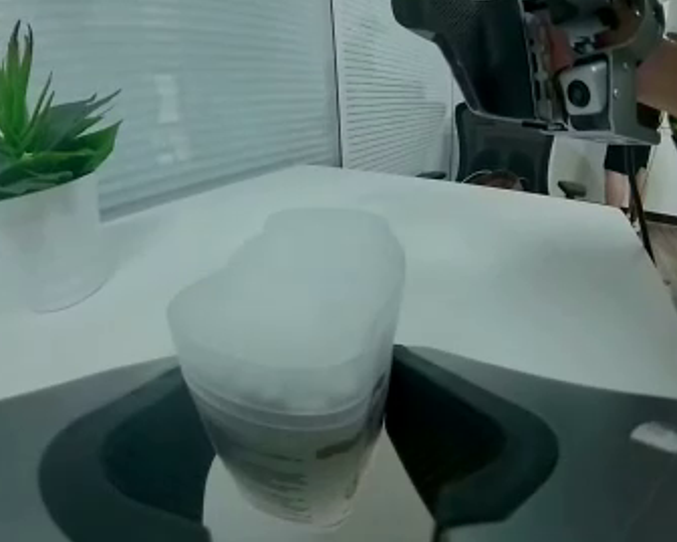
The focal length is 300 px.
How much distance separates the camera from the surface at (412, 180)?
The surface at (412, 180) has a depth from the camera of 503 mm.
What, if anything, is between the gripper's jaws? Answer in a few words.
A translucent plastic cup or container
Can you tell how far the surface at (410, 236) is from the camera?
The surface at (410, 236) is at a depth of 308 mm.
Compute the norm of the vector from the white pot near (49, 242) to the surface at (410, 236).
Measured in 3D, the distance from the white pot near (49, 242) to the surface at (410, 236) is 313 mm.
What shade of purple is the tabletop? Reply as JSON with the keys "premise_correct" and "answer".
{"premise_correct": false, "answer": "The tabletop isn't purple; it is white."}
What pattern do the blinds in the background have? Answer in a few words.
Horizontal stripes
